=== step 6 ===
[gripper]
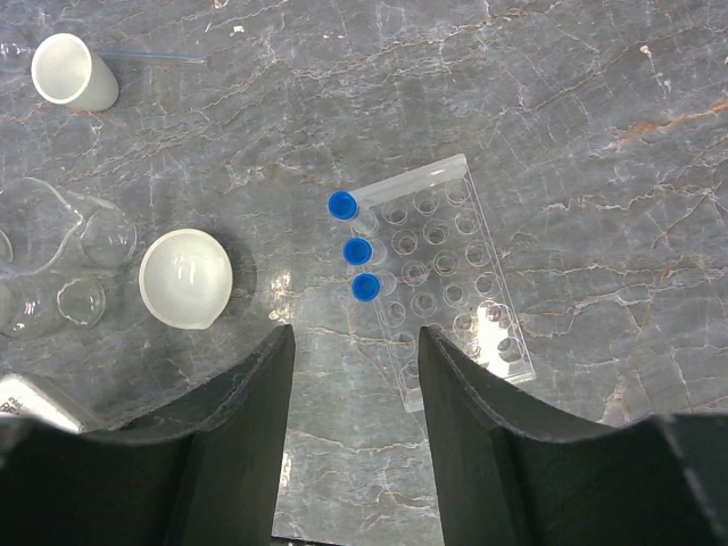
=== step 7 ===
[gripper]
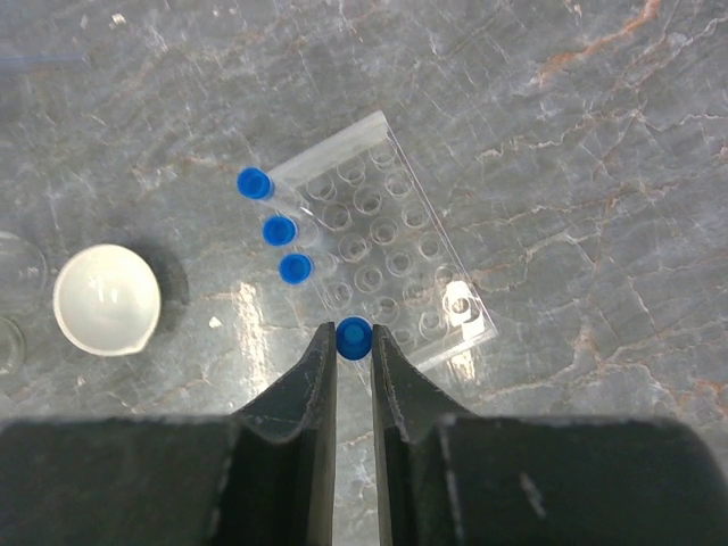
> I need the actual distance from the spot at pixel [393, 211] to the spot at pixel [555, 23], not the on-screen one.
0.145 m
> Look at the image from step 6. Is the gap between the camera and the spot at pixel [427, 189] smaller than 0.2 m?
no
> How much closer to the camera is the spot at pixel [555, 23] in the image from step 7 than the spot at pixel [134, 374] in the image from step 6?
0.060 m
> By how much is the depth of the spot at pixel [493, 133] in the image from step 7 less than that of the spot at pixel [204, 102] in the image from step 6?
0.053 m
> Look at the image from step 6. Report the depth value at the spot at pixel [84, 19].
0.332 m
